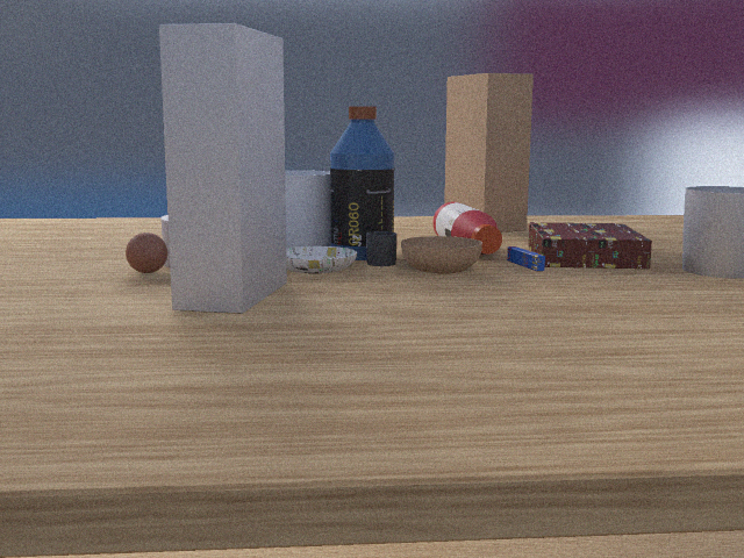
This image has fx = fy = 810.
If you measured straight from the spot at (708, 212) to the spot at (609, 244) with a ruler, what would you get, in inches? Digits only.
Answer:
4
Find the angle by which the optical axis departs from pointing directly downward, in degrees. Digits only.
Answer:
79
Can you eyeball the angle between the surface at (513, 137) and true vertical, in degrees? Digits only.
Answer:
0
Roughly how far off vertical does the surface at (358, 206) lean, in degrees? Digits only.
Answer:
0
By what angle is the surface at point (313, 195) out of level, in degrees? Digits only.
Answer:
90
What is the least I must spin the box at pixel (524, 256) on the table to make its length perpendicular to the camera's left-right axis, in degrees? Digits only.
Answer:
18
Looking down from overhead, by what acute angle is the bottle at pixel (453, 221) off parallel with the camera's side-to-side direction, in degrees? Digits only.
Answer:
81
